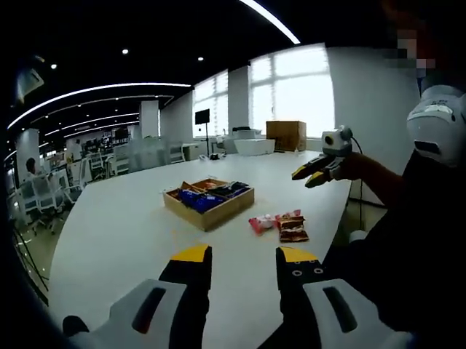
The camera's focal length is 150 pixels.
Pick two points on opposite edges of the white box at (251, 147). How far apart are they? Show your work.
Actual size: about 41.1 cm
Endpoints: (236, 147), (274, 147)
Size in the image = 274 - 236 = 38 px
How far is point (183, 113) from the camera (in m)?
4.677
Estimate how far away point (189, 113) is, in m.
4.446
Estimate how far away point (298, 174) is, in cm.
35.9
